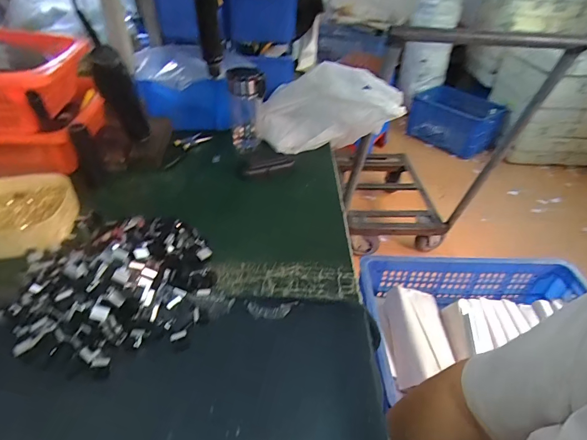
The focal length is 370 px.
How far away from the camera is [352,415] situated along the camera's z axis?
0.36m

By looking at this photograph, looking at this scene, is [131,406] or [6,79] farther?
[6,79]

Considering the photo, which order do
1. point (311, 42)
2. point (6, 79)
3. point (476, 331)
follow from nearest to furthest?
point (6, 79) < point (476, 331) < point (311, 42)

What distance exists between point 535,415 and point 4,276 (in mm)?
609

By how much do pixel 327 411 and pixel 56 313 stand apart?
0.32 meters

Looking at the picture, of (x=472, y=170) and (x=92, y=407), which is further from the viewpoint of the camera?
(x=472, y=170)

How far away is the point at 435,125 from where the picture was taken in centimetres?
244.7

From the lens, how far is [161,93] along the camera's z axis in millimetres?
757

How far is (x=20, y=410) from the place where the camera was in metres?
0.35

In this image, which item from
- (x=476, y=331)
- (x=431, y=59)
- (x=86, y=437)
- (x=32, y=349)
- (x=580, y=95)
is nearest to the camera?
(x=86, y=437)

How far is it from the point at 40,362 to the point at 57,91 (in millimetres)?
490

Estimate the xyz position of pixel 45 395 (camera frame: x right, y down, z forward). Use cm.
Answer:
(-24.1, 17.1, 35.7)

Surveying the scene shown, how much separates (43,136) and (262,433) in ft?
1.81

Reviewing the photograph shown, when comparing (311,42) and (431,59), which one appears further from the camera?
(431,59)

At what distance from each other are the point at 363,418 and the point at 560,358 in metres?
0.18

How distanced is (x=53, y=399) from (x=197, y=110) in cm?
60.0

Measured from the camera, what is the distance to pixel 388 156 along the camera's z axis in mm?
1890

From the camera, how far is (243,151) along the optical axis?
758mm

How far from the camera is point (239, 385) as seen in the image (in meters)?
0.38

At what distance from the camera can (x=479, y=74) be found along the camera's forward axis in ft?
7.77

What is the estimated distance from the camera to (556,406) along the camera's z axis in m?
0.27

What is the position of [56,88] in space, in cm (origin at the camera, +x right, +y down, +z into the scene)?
(-41.7, -23.1, 64.5)

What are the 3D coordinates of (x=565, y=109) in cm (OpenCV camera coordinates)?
(156.8, -63.6, 211.4)
